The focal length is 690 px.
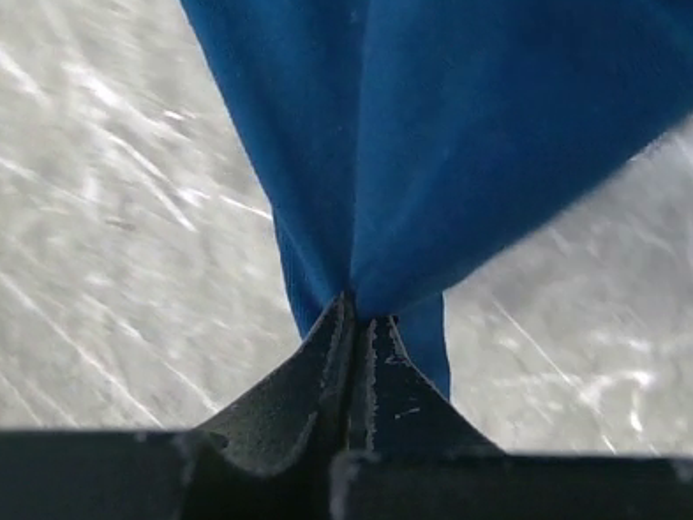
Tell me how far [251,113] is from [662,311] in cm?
11.6

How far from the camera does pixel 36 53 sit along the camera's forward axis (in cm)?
19.8

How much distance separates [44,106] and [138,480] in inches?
7.95

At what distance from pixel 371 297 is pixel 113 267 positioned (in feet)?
0.41

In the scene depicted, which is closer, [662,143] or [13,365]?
[662,143]

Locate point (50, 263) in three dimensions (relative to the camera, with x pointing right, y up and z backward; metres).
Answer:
(-0.107, -0.001, -0.258)

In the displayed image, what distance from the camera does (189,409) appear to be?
0.930ft

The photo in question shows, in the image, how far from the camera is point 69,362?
295 mm

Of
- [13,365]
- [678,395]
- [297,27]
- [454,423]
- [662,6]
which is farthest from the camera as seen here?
[13,365]

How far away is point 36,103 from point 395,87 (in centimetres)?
12.0

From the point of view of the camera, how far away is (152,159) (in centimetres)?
20.6

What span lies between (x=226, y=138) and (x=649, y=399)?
13.9cm

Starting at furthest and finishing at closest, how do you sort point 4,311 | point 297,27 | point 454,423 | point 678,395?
point 4,311 > point 678,395 > point 297,27 > point 454,423

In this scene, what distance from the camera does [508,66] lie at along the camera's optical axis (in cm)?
14.4

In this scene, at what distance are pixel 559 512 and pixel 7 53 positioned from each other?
0.703 feet

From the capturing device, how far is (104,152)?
21.2cm

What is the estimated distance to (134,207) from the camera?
222 millimetres

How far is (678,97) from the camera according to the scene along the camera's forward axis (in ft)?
0.46

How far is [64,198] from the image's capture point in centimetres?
23.2

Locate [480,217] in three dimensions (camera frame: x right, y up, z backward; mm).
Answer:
(31, 10, -159)

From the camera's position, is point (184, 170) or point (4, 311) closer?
point (184, 170)

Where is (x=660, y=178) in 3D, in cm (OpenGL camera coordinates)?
(7.1, 1.8, -15.1)
